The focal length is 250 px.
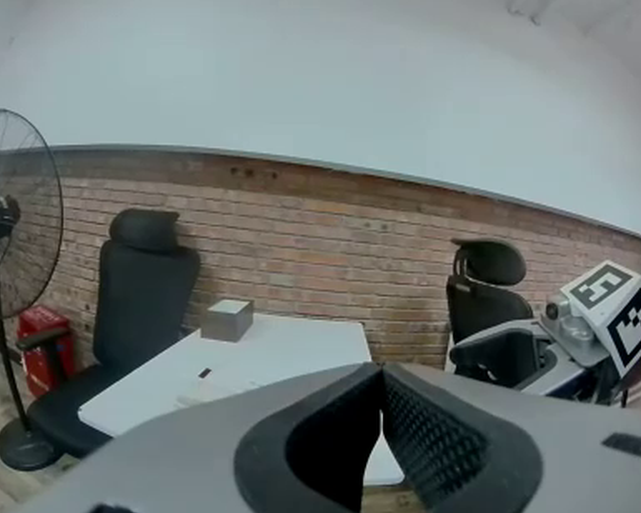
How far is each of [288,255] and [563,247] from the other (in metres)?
1.660

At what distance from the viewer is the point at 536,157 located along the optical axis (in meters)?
0.977

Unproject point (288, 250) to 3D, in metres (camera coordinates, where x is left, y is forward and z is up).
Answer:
(0.144, 1.160, 0.026)

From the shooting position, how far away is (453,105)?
0.967 metres

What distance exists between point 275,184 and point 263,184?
5.4 centimetres

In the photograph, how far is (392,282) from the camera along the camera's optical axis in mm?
1160

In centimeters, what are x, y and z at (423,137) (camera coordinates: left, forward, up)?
(-44.9, 98.6, 54.0)

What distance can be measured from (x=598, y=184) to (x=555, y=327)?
1.821m

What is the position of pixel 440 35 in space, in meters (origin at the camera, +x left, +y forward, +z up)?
(-0.571, 0.932, 1.167)

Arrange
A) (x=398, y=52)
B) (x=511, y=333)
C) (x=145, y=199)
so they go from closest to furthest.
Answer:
1. (x=511, y=333)
2. (x=398, y=52)
3. (x=145, y=199)

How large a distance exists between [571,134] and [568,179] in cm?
32.2

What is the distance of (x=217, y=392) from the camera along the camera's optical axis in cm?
42.5

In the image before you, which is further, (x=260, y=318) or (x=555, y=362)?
(x=260, y=318)

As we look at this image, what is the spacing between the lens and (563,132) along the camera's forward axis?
0.954 m

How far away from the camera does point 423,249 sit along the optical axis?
114.8cm

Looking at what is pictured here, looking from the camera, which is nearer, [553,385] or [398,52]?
[553,385]

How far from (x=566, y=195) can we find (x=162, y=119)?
7.097ft

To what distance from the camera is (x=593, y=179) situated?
0.972 meters

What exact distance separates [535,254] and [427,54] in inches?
50.57

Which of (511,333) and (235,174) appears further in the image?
(235,174)

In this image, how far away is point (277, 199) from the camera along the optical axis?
1147 millimetres

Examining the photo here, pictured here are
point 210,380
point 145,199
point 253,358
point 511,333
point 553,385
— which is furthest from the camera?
point 145,199

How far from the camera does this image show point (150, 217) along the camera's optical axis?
1042 mm
